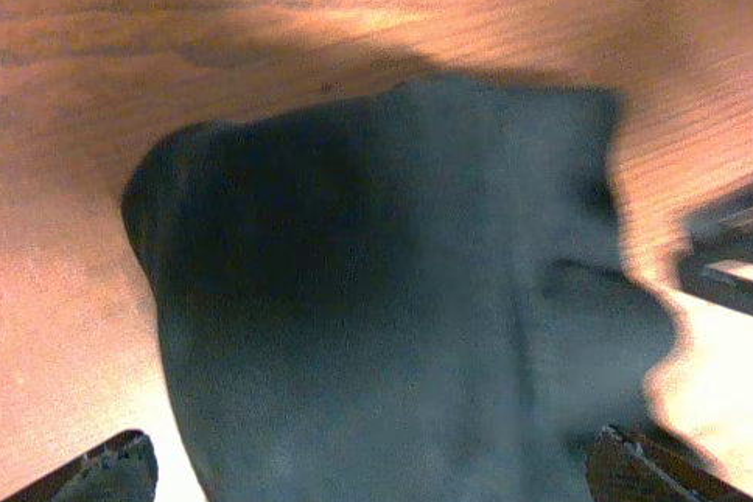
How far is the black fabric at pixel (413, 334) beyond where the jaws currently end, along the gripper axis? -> The black fabric is 0.102 m ahead.
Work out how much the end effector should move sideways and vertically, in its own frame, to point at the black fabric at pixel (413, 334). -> It's 0.016 m to the right and 0.039 m down.
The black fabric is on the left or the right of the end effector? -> Going by the photo, right.
